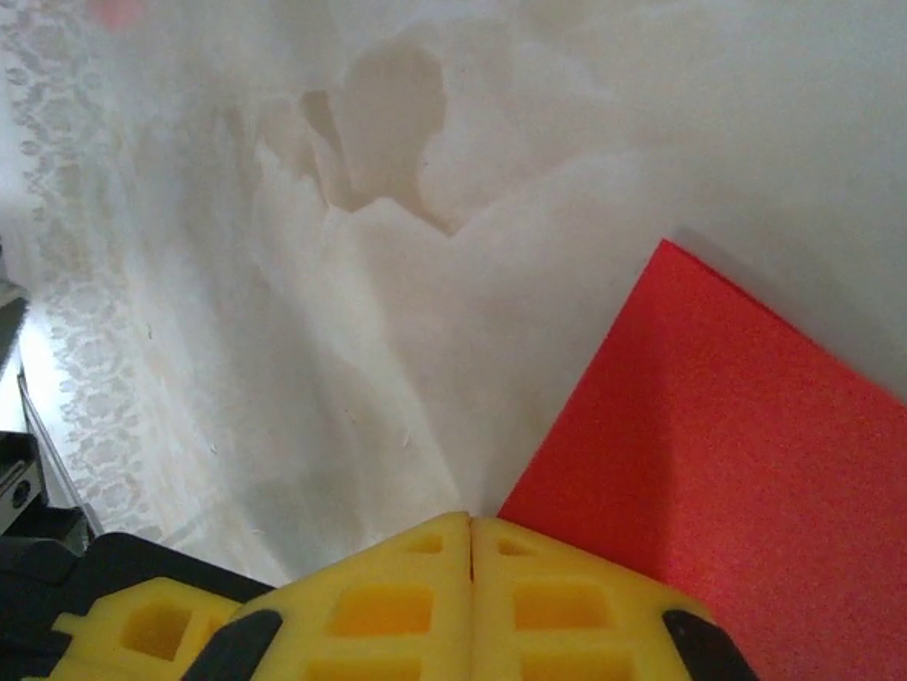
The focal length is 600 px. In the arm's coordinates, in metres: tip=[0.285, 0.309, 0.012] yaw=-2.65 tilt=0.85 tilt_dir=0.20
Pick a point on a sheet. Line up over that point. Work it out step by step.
Sheet: pixel (773, 452)
Going straight down, the gripper lands at: (488, 538)
Error right in the picture ≈ 0.041 m
Error up in the picture ≈ 0.029 m
Picture right, in the arm's axes = (cos(yaw), sin(yaw)) = (cos(-2.65), sin(-2.65)) = (-0.882, -0.472)
Picture up, in the arm's axes = (-sin(yaw), cos(yaw)) = (0.472, -0.882)
Move = error right * picture right + error up * picture up = 0.041 * (-0.882, -0.472) + 0.029 * (0.472, -0.882) = (-0.022, -0.045) m
Target = tip + move = (0.285, 0.309) + (-0.022, -0.045) = (0.263, 0.264) m
Distance to move = sqrt((-0.022)^2 + (-0.045)^2) = 0.050 m
Lined up before moving (within 0.02 m)? 0.050 >= 0.02, so no
